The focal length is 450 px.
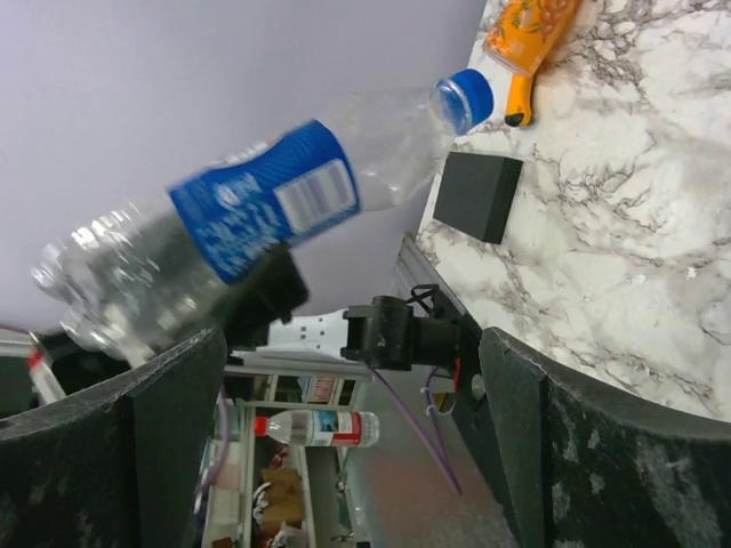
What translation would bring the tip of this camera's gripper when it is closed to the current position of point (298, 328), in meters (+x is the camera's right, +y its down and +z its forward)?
(-0.085, 0.046, 0.428)

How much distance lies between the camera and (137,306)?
0.225m

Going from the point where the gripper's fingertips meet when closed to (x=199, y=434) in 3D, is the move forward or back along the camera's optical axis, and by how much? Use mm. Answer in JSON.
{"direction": "back", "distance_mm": 27}

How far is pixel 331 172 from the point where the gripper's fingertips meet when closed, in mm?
91

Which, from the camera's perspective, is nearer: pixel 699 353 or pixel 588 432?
pixel 588 432

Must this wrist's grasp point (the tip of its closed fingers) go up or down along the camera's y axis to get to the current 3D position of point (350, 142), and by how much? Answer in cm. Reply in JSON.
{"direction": "up", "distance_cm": 8.3}

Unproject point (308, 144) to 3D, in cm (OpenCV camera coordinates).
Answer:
(-2.8, -6.1, 20.7)

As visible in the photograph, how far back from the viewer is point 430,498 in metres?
0.618

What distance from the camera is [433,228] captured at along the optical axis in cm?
72.3

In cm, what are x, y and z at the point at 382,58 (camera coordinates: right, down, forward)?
(2.0, -33.9, 69.0)

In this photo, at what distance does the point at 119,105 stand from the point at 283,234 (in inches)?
23.09

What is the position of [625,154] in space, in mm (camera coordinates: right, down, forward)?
(214, -102, 369)

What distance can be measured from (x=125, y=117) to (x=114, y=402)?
0.696 meters

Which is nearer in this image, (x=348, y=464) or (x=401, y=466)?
(x=401, y=466)

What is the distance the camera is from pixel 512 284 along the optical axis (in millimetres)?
501

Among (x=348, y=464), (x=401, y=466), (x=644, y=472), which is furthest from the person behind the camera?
(x=348, y=464)

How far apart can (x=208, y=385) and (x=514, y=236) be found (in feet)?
1.438

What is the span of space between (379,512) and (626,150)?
0.694m

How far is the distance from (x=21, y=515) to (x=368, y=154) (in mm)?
185

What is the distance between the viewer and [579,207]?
41.4cm

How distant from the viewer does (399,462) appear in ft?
2.407

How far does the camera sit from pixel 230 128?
0.689 metres

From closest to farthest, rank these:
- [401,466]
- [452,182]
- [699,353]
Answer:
[699,353]
[452,182]
[401,466]

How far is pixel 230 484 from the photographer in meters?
2.253

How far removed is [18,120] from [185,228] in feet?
2.015

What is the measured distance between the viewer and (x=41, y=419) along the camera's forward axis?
7.6 cm

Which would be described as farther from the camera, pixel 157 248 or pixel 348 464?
pixel 348 464
